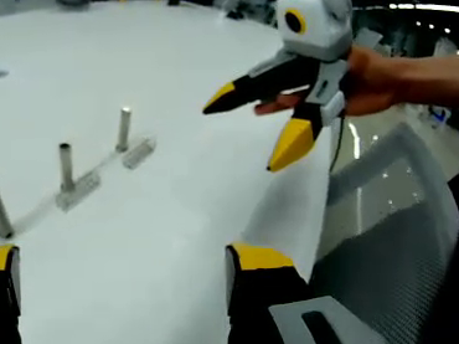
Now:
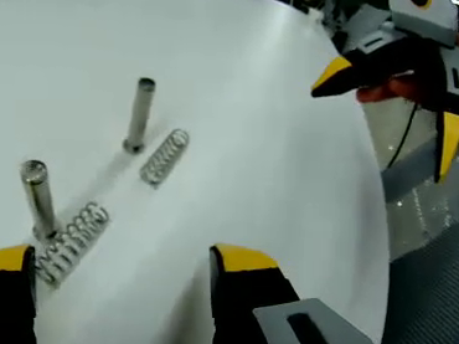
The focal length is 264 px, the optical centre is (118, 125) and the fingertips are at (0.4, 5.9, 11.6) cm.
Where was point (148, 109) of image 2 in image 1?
[127, 125]
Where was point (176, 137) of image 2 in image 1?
[148, 143]
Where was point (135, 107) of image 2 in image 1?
[121, 124]
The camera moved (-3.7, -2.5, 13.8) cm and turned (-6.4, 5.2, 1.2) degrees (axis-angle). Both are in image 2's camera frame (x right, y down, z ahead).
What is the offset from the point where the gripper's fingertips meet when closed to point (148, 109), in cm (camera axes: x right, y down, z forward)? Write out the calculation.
In image 1: (127, 125)
Lens distortion: small
Without the rotation = (127, 125) rotated by (6.4, -5.2, -1.2) degrees = (103, 95)
Parallax in x = 103 - 148 = -45 px
Pixels from centre = 103 - 118 = -15 px
Depth = (focal length * move right - pixels from centre * move ahead) / parallax = (264 * (-3.7) - (-15) * 13.8) / (-45) = (-976.8 - (-207)) / (-45) = -769.8 / (-45) = 17.1 cm
Right of the camera = (x - centre x) * depth / focal length = (148 - 118) * 17.1 / 264 = 1.9 cm
Down from the camera = (y - centre y) * depth / focal length = (109 - 125) * 17.1 / 264 = -1.0 cm
Offset = (right, down, depth) - fingertips = (1.9, -1.0, 17.1) - (0.4, 5.9, 11.6) = (1.5, -6.9, 5.5) cm
Between the fingers? no
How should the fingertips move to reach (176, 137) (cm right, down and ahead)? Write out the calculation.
In image 1: (148, 143)
Lens distortion: small
Without the rotation = (148, 143) rotated by (6.4, -5.2, -1.2) degrees = (124, 113)
Parallax in x = 124 - 176 = -52 px
Pixels from centre = 124 - 118 = 6 px
Depth = (focal length * move right - pixels from centre * move ahead) / parallax = (264 * (-3.7) - 6 * 13.8) / (-52) = (-976.8 - 82.8) / (-52) = -1059.6 / (-52) = 20.4 cm
Right of the camera = (x - centre x) * depth / focal length = (176 - 118) * 20.4 / 264 = 4.5 cm
Down from the camera = (y - centre y) * depth / focal length = (137 - 125) * 20.4 / 264 = 0.9 cm
Offset = (right, down, depth) - fingertips = (4.5, 0.9, 20.4) - (0.4, 5.9, 11.6) = (4.1, -5.0, 8.8) cm
Between the fingers? no
